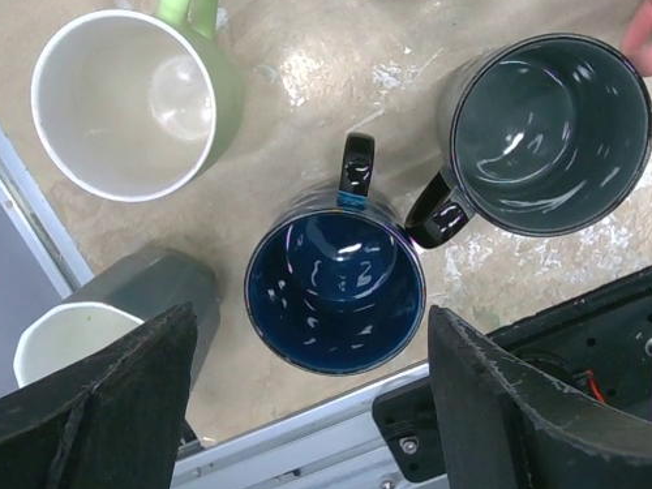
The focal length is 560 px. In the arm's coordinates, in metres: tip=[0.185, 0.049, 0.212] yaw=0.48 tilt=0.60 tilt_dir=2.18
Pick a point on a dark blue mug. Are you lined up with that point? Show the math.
Dark blue mug: pixel (335, 278)
Where the gripper would land if it went straight down: (343, 218)
Gap right in the image ≈ -0.008 m
Gap up in the image ≈ -0.051 m
Image right, in the arm's axes = (cos(yaw), sin(yaw)) = (cos(0.48), sin(0.48)) = (0.887, 0.462)
Image up, in the arm's axes = (-sin(yaw), cos(yaw)) = (-0.462, 0.887)
Move = gap right · image right + gap up · image up = -0.008 · (0.887, 0.462) + (-0.051) · (-0.462, 0.887) = (0.016, -0.049) m
New position = tip + move = (0.185, 0.049) + (0.016, -0.049) = (0.201, 0.000) m
Distance to move = √(0.016² + (-0.049)²) = 0.052 m
Lined up (within 0.02 m)? 0.052 ≥ 0.02, so no
